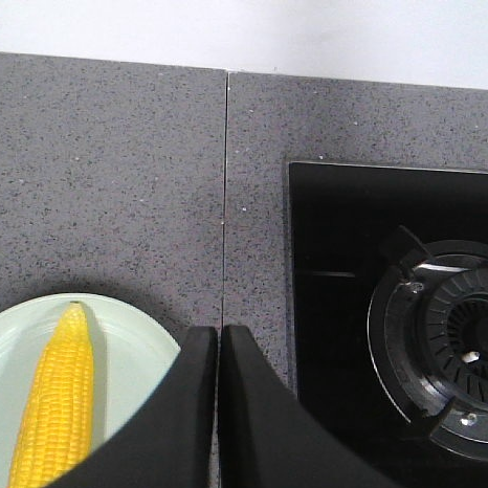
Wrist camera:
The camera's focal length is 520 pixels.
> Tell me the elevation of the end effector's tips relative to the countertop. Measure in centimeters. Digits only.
29
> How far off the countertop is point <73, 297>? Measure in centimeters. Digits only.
2
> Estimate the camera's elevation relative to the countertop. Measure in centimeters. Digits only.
41
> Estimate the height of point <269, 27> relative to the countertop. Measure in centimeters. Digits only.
5
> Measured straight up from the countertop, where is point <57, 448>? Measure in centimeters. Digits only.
4
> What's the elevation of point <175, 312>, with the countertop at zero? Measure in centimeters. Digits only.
0
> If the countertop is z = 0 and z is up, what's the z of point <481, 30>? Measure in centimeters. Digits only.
7
